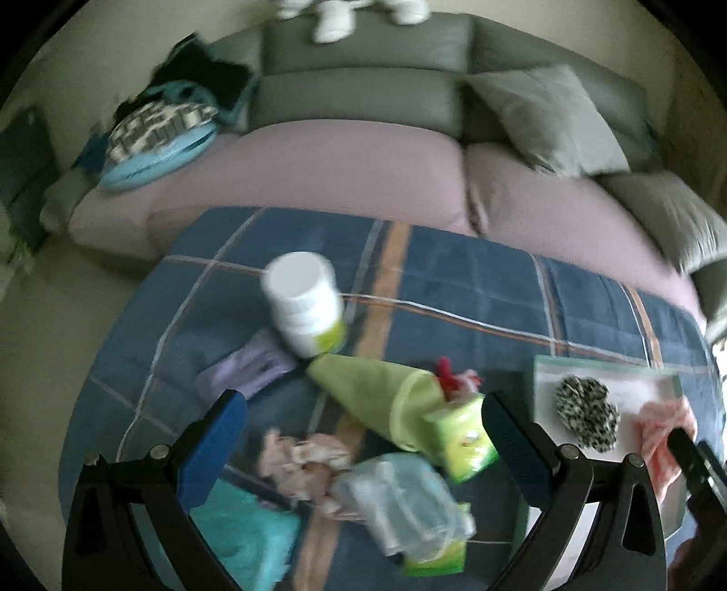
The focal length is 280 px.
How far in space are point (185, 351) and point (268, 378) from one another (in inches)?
4.42

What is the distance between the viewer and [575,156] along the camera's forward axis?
1.541 feet

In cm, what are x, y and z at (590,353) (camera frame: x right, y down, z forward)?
(27.4, 4.9, 24.8)

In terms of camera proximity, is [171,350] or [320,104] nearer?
[171,350]

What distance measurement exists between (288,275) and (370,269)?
14.1 centimetres

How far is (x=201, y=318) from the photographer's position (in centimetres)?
28.6

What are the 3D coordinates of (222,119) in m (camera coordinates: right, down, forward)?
(-0.493, -0.683, 0.718)

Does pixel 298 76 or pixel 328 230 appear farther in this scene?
pixel 298 76

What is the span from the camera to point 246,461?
0.206 m

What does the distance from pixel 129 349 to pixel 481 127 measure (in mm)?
1008

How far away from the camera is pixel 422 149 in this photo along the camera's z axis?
578 millimetres

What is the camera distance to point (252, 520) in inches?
4.68

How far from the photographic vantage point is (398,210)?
0.427 m

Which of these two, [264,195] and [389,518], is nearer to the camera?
[389,518]

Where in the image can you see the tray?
[604,369]

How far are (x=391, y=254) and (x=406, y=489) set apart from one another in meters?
0.264

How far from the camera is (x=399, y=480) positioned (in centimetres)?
16.6

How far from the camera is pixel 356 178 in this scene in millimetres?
478
